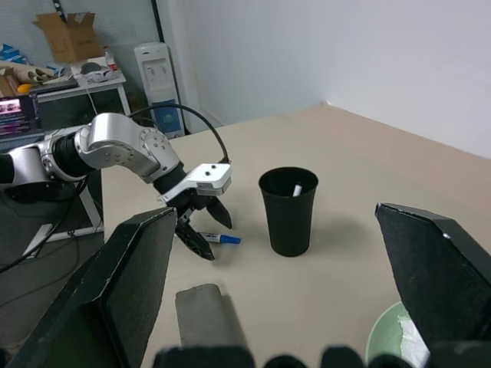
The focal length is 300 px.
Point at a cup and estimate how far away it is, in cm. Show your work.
Location: (288, 212)
Endpoints: (288, 167), (288, 256)
Apparent size = 256 − 167 = 89 px
True size ≈ 12.8 cm
Depth = focal length × true size ÷ apparent size = 300 × 12.8 ÷ 89 = 43.1 cm
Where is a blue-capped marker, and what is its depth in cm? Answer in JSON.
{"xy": [215, 238], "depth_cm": 48.2}
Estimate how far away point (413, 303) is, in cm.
8.2
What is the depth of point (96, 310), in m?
0.058
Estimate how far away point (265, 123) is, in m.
0.909
